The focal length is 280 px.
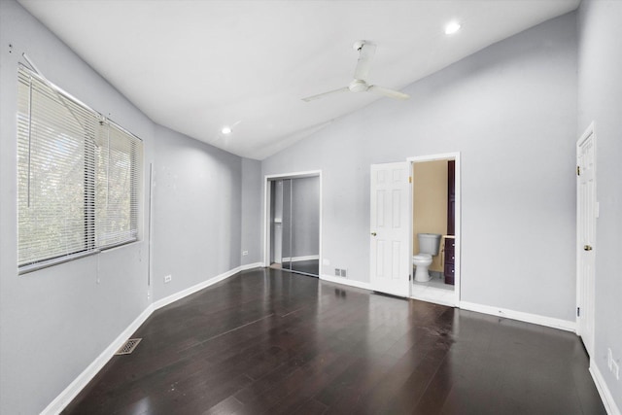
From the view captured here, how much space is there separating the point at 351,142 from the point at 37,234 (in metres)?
4.19

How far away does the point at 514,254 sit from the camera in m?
3.42

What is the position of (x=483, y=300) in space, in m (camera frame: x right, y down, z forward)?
(2.26, 1.22, 3.61)

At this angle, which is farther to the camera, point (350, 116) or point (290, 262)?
point (290, 262)

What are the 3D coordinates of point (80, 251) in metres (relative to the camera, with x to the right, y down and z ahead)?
(-1.82, 0.34, 2.17)

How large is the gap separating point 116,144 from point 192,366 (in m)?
2.24

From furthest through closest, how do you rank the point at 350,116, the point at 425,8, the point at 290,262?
the point at 290,262, the point at 350,116, the point at 425,8

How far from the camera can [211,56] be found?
97.8 inches

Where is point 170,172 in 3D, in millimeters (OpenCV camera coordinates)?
(-2018, -503, 3957)

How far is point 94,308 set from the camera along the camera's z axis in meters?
2.34

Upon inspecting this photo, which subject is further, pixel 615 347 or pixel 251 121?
pixel 251 121

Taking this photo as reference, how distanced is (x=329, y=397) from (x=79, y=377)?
74.1 inches

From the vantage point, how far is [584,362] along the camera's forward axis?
2449mm

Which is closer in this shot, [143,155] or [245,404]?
[245,404]

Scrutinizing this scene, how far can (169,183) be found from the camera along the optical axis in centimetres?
393

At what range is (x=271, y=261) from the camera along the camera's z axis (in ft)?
20.9

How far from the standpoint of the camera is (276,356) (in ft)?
8.29

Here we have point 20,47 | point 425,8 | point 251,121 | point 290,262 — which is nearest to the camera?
point 20,47

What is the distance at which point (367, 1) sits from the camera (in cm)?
235

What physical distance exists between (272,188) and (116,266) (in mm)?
3810

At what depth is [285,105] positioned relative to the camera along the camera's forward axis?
3875mm

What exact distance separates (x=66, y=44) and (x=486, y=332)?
4622 millimetres

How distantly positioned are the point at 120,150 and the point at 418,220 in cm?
503
